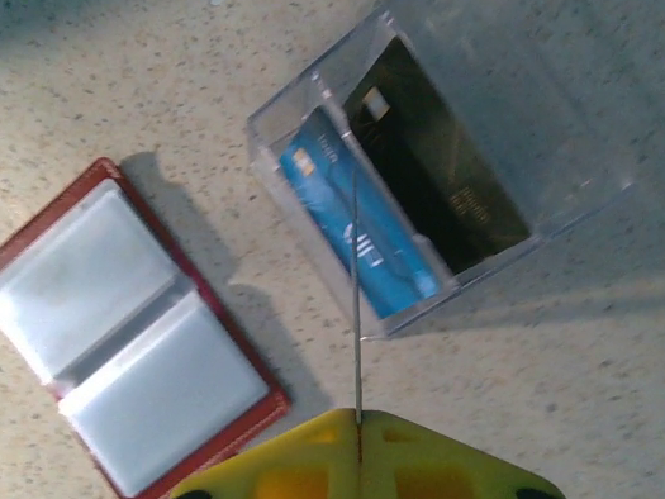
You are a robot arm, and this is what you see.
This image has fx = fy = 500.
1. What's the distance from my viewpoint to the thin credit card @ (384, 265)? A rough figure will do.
Roughly 20 cm.
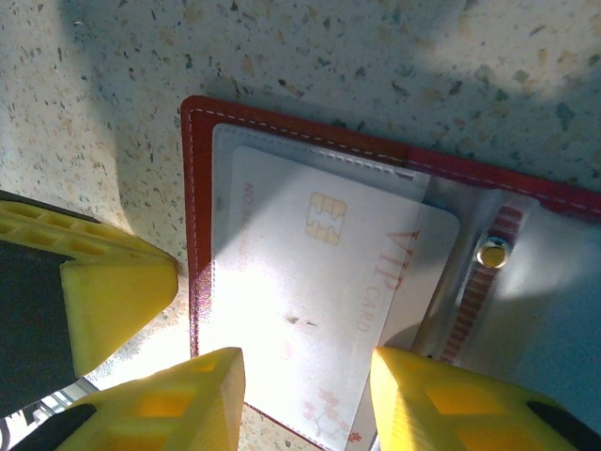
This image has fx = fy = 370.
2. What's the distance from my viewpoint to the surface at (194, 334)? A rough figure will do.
Roughly 13 cm.
